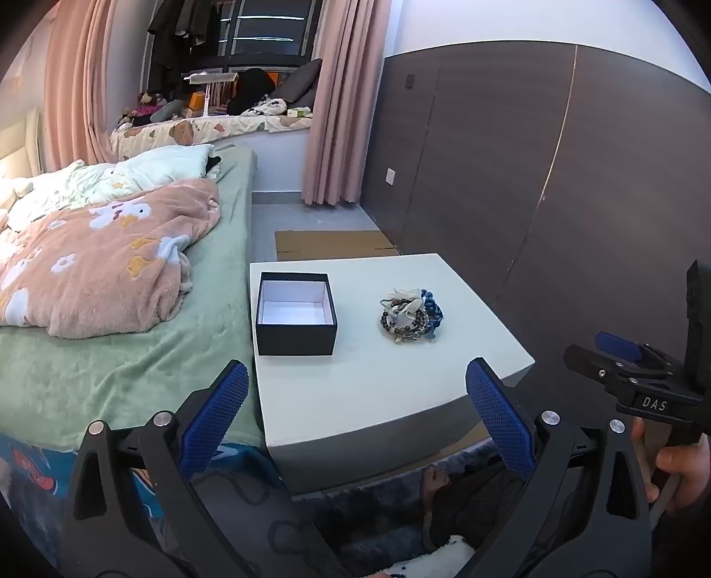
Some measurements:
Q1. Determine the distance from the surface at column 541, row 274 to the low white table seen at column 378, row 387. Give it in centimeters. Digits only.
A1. 68.4

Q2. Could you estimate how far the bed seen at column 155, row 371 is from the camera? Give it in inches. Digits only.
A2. 11.3

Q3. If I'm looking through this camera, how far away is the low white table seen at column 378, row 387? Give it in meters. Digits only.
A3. 0.345

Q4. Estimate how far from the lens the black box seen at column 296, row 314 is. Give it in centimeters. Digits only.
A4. 42.9

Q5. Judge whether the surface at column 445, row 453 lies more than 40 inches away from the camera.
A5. no

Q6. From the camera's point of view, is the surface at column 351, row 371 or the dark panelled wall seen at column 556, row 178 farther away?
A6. dark panelled wall seen at column 556, row 178

